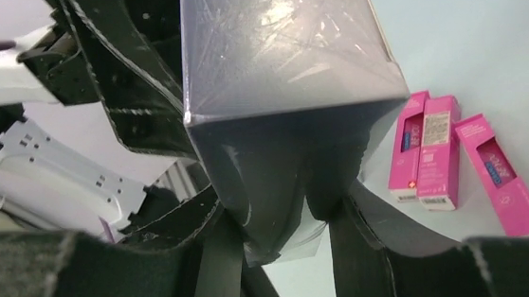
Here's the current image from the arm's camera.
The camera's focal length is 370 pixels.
sensor-to-bright pink toothpaste carton at (x=440, y=150) distance	451 mm
true width of the bright pink toothpaste carton at (x=440, y=150)	45 mm
